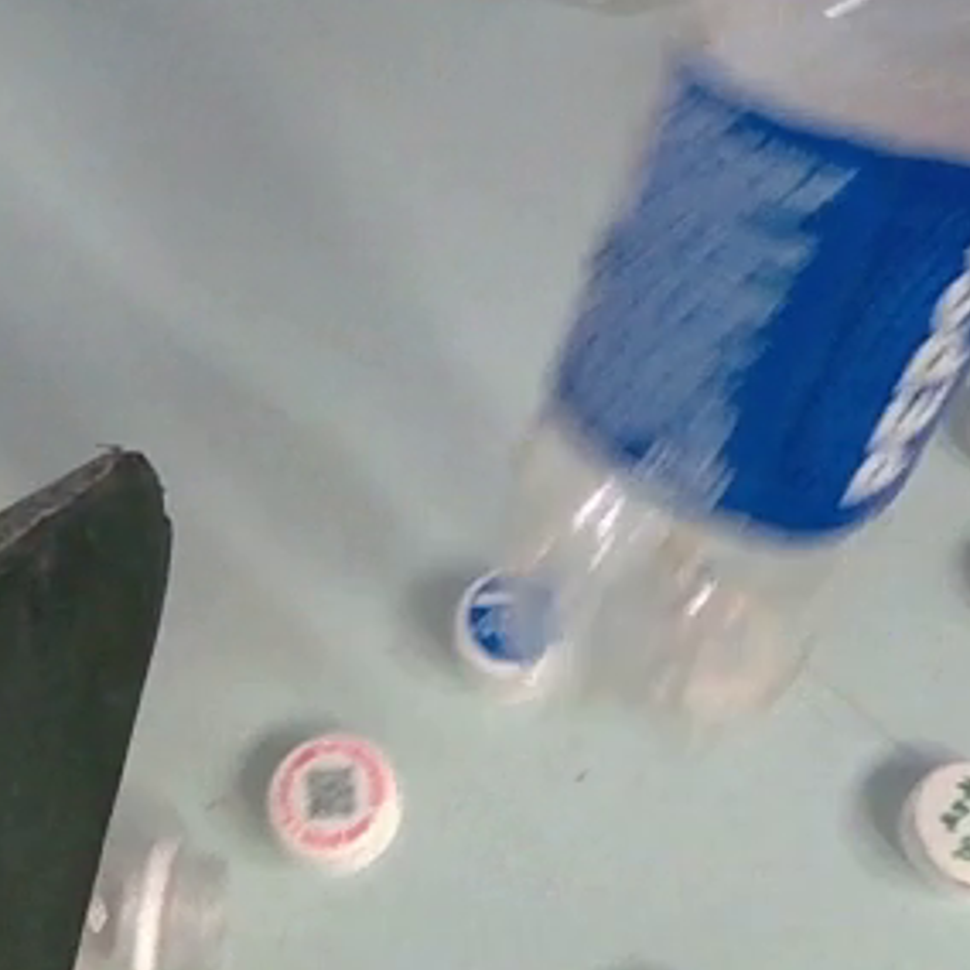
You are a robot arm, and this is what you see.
**What sign is the loose caps's horizontal offset from centre if rightward counts as positive, positive or negative?
A) negative
B) positive**
A) negative

**Would you need to add to the loose caps's x-coordinate to reach the centre's x?
A) no
B) yes**
B) yes

